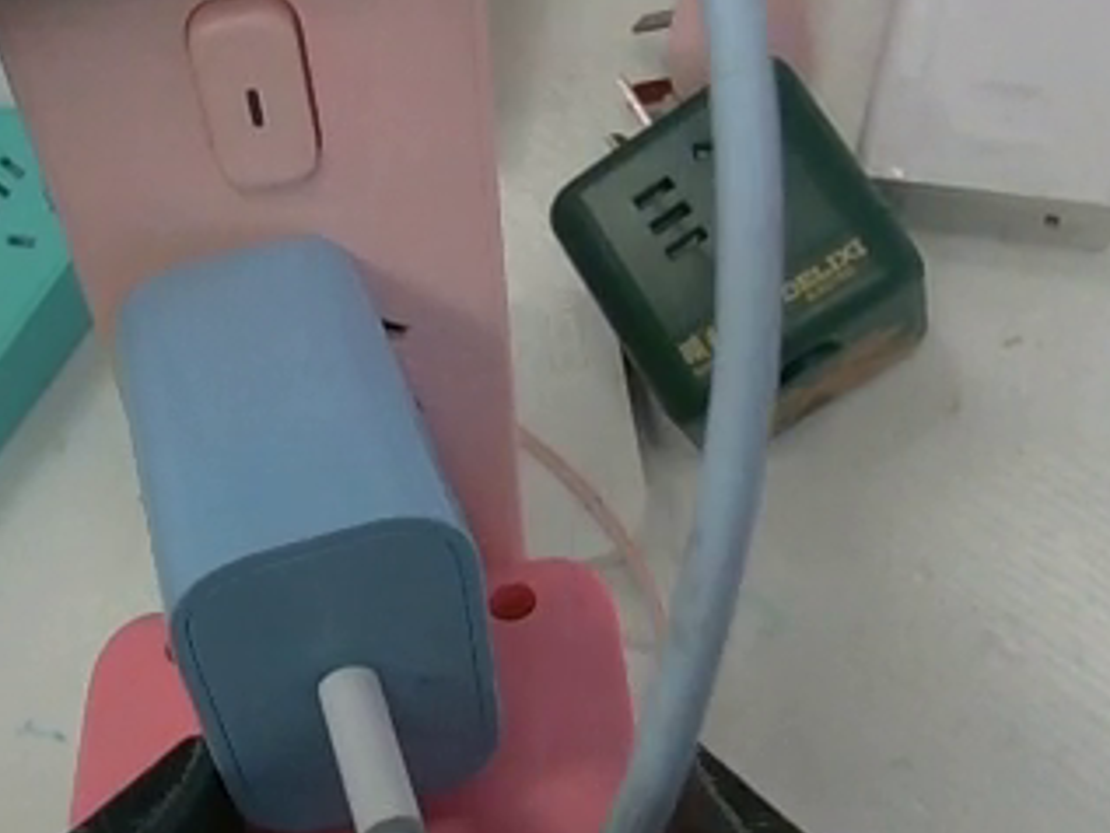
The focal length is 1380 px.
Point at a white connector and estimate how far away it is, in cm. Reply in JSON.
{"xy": [1010, 103], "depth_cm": 27.9}
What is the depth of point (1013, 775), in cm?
29.5
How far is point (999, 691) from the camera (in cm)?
29.8
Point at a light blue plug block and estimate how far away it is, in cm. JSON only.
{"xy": [309, 540], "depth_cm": 11.1}
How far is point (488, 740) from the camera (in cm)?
13.3
